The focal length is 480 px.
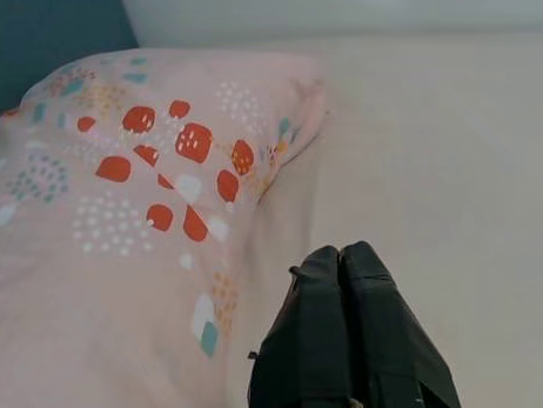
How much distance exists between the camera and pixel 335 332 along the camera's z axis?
2.85 inches

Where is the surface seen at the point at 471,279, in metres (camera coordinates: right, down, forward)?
(0.184, 0.069, 0.432)

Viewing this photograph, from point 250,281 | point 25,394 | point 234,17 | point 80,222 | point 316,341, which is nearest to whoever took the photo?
point 316,341

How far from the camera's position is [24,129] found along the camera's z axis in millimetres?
457

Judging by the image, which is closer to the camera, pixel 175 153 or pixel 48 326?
pixel 48 326

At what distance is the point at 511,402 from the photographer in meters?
0.349

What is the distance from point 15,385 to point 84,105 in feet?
0.903

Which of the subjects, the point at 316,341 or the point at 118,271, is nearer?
the point at 316,341

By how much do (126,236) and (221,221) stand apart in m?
0.090

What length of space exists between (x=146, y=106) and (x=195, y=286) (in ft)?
0.633

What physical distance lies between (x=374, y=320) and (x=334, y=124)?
0.584 metres

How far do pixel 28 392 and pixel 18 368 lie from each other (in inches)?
0.66

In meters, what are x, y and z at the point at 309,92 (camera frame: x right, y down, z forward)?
(0.048, -0.141, 0.601)

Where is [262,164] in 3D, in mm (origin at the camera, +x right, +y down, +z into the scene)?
(-9, -42, 501)

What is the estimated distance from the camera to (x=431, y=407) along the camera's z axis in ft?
0.216

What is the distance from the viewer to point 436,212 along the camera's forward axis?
0.497m

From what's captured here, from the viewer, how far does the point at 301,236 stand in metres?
0.506

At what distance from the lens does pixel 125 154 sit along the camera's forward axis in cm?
41.7

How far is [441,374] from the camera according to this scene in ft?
0.226

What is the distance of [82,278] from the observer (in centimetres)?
33.6

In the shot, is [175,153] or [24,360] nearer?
[24,360]

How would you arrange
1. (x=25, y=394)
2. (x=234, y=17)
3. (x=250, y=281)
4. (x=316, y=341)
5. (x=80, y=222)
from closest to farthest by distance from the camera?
(x=316, y=341) → (x=25, y=394) → (x=80, y=222) → (x=250, y=281) → (x=234, y=17)

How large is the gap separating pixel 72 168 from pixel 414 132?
40.3 centimetres
